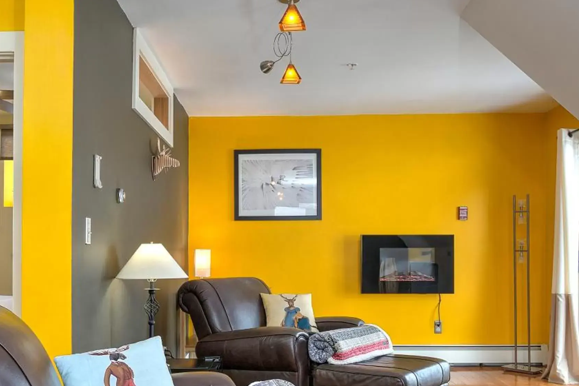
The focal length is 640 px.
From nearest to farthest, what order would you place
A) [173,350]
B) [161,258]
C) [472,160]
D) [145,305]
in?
[161,258] < [145,305] < [173,350] < [472,160]

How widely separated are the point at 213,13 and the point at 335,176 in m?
3.03

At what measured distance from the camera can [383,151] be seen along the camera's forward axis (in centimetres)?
684

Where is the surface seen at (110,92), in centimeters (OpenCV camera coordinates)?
(-101, -56, 360)

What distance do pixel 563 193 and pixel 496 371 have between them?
1.85m

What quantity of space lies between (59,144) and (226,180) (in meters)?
3.91

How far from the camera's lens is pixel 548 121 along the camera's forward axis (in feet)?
22.0

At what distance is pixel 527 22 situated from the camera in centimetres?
352

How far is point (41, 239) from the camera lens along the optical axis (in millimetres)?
2848

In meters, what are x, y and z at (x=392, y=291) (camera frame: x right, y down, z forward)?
(1.06, 1.02, 6.55)

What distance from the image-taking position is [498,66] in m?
5.23

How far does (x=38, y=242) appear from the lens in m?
2.85

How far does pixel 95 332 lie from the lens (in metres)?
3.19

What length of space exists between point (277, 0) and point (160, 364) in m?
2.35

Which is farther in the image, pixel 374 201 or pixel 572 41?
pixel 374 201

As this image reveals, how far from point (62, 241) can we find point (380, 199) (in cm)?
440

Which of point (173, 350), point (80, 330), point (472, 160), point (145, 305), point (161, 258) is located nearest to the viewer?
point (80, 330)

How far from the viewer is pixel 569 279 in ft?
19.3

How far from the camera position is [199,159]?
6.84m

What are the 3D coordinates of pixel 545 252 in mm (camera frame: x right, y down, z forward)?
(2629, 624, 6671)

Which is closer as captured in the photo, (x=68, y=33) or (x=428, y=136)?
(x=68, y=33)

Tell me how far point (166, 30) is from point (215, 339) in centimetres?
211

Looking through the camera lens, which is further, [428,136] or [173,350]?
[428,136]
